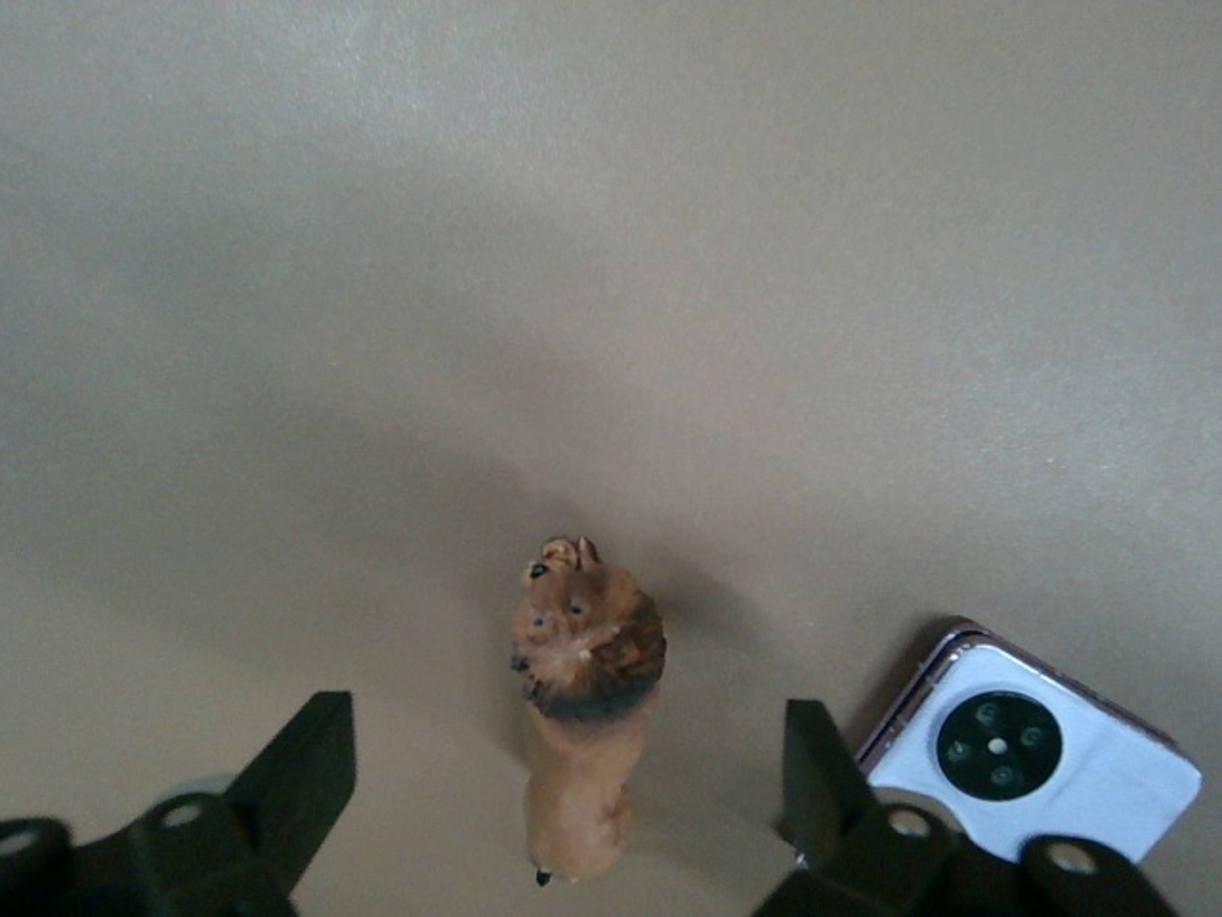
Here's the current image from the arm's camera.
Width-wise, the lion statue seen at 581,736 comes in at 2.7 centimeters.
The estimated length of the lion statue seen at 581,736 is 8.4 centimeters.
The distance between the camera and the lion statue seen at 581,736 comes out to 15.8 centimeters.
